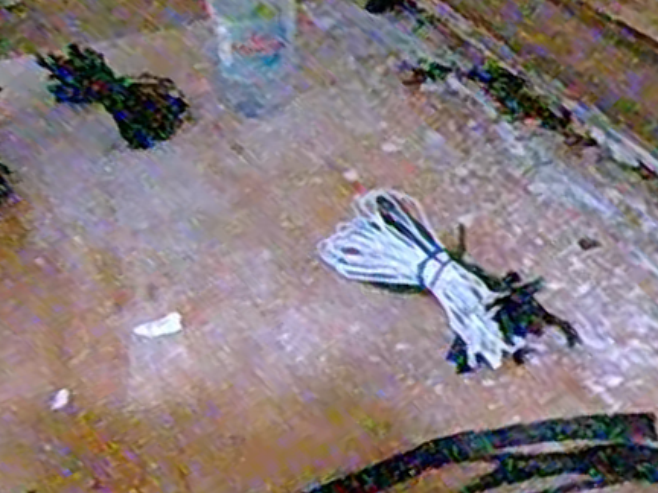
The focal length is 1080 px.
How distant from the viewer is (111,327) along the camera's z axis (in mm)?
662

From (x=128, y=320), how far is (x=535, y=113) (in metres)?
0.36

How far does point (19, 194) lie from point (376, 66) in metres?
0.35

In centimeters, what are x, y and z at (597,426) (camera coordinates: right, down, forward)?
(14.1, 9.5, 56.2)

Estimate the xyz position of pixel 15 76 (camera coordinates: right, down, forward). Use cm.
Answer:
(-24.3, -13.2, 83.7)

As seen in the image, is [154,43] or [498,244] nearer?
[498,244]

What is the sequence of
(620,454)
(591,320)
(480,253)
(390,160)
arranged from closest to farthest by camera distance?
(620,454) → (591,320) → (480,253) → (390,160)

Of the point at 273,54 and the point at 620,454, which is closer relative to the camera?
the point at 620,454

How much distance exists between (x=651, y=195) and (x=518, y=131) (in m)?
0.12

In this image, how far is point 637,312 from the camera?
2.166ft

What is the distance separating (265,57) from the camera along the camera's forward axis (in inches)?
34.27

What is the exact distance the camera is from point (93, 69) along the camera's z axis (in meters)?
0.86

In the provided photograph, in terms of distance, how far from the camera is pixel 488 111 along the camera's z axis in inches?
33.91

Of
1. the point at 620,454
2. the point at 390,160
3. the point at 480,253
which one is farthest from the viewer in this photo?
the point at 390,160

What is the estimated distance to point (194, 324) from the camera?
2.152 ft

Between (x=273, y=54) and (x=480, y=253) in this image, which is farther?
(x=273, y=54)

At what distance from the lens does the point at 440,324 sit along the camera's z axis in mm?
632

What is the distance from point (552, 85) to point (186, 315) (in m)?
0.34

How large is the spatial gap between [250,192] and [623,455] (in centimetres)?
35.1

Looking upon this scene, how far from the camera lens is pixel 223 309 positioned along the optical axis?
66.2 cm

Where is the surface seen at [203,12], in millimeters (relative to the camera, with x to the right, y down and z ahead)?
(-94, -175, 811)

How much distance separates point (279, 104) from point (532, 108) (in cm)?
20.8

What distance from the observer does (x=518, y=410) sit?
1.986ft
